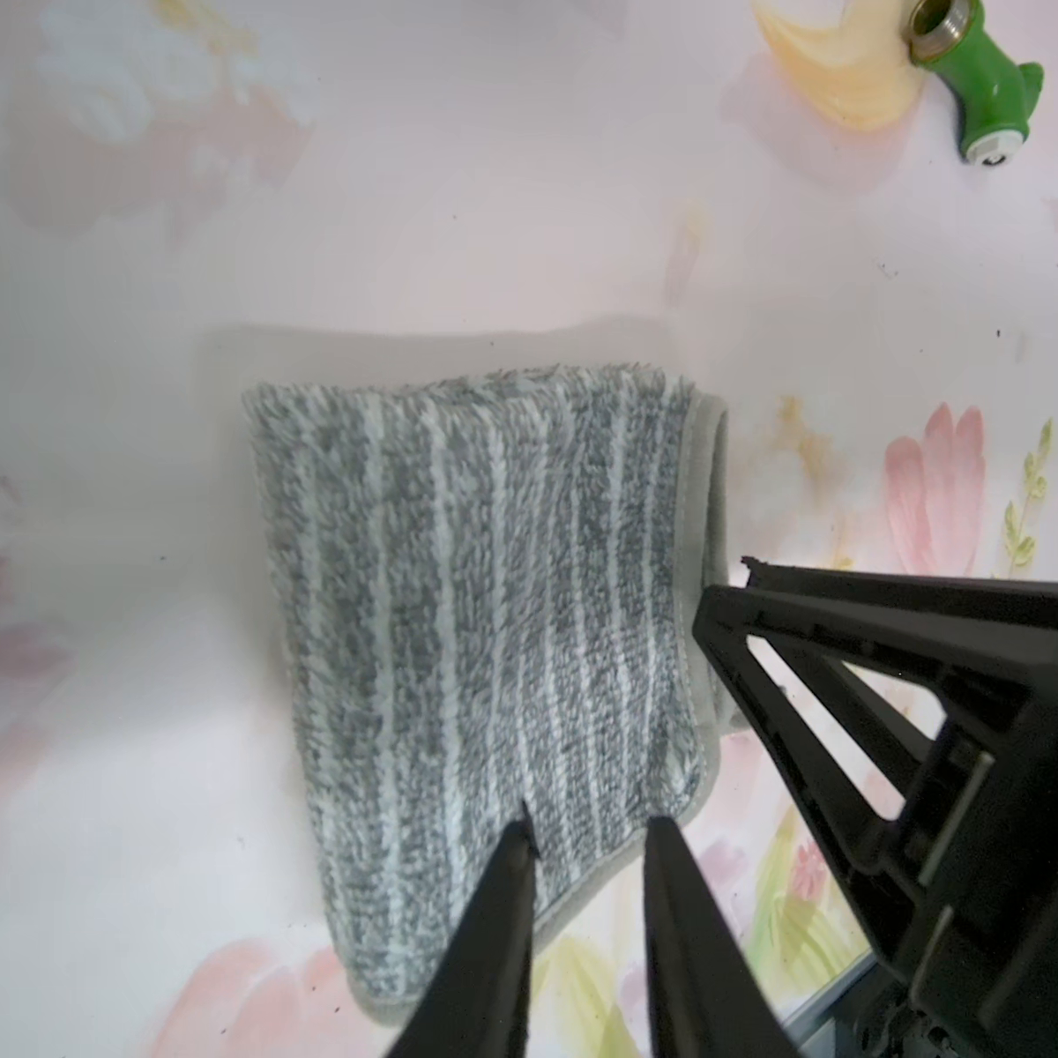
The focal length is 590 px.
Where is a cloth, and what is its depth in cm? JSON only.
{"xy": [499, 516], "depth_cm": 13.8}
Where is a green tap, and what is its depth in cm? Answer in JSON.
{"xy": [999, 90], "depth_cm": 26.5}
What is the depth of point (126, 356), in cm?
11.7
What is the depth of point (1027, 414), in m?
0.334
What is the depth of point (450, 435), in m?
0.129
